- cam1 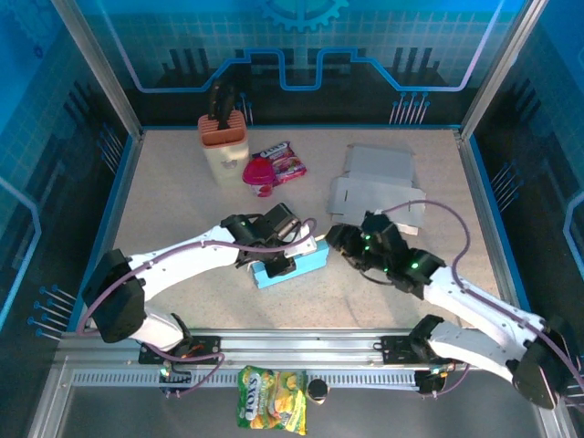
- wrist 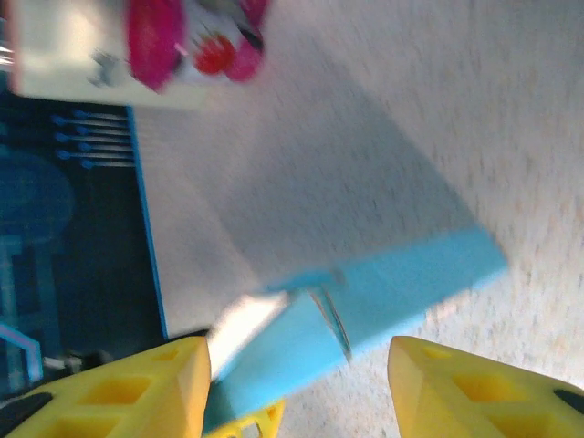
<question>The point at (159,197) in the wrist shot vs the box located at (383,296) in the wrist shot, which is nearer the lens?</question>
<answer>The box located at (383,296) in the wrist shot</answer>
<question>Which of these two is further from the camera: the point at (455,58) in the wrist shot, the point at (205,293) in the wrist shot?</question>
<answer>The point at (205,293) in the wrist shot</answer>
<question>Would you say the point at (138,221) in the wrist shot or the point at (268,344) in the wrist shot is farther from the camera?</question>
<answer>The point at (138,221) in the wrist shot</answer>
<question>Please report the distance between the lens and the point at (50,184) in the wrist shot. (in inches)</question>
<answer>Roughly 26.6 in</answer>
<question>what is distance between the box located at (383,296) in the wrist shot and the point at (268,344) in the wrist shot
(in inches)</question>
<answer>Roughly 2.0 in</answer>
